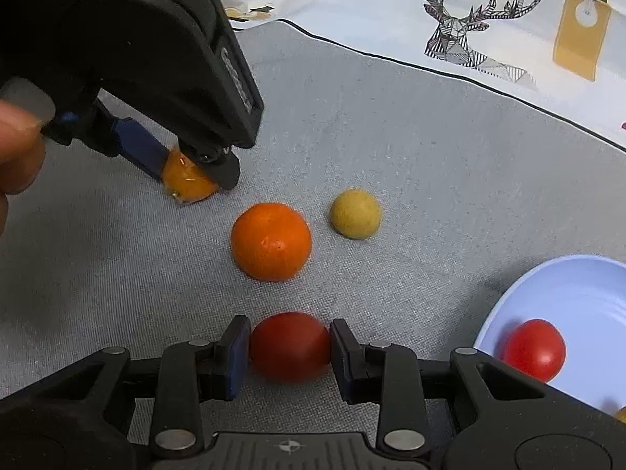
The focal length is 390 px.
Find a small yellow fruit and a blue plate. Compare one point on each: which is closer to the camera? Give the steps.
Small yellow fruit: pixel (356, 212), depth ~ 19.5 cm
Blue plate: pixel (619, 305), depth ~ 16.3 cm
Compare the depths: 16.3 < 19.5
Answer: blue plate
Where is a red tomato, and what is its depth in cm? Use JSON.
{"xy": [535, 347], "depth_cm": 14.0}
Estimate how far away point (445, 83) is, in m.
0.303
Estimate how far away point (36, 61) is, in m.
0.080
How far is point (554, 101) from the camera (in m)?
0.299
